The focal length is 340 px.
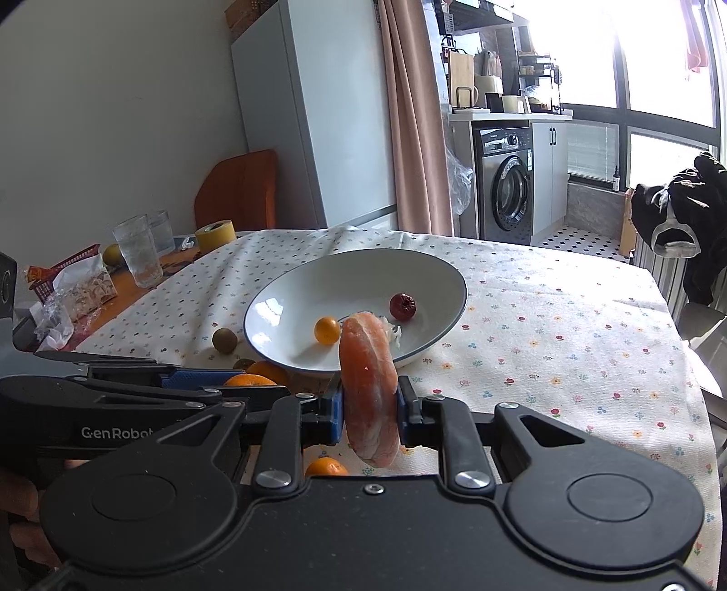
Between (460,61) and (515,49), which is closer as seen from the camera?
(460,61)

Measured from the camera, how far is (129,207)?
106.5 centimetres

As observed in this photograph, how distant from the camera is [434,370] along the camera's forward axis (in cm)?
26.4

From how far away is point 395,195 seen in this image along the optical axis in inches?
49.59

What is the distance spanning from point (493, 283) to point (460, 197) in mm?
1249

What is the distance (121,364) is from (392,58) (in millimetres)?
1269

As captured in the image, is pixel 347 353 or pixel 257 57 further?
pixel 257 57

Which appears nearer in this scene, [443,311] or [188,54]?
[443,311]

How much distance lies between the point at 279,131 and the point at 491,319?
1.085 metres

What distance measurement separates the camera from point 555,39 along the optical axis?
5.796ft

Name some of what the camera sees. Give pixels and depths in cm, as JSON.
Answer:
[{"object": "peeled orange slice", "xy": [369, 387], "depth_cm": 11.9}, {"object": "flowered tablecloth", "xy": [568, 328], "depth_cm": 27.5}, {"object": "white plate", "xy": [291, 305], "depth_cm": 34.9}, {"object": "little yellow fruit", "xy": [327, 330], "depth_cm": 29.5}]

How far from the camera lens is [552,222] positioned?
2222 millimetres

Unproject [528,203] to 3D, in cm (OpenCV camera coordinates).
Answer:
(95.2, -59.6, 188.1)

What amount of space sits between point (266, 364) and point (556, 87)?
2.804 m

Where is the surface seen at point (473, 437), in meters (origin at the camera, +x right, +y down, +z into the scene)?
(0.023, 0.032, 0.073)

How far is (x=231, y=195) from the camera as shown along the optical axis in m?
1.205

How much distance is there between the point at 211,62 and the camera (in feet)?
3.494

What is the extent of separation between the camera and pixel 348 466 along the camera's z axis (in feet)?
0.644
